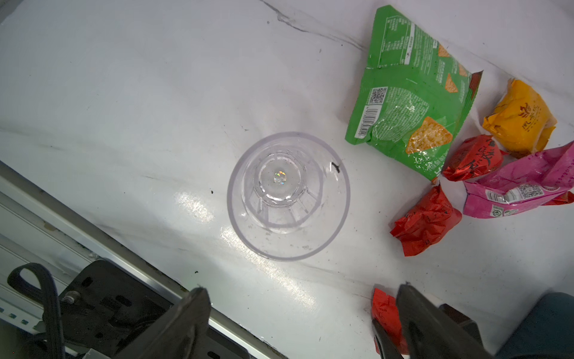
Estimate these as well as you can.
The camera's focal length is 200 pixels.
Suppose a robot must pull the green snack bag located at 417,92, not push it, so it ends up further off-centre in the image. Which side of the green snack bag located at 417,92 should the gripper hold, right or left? right
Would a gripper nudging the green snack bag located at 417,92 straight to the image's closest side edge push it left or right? right
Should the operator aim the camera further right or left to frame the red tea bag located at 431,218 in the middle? right
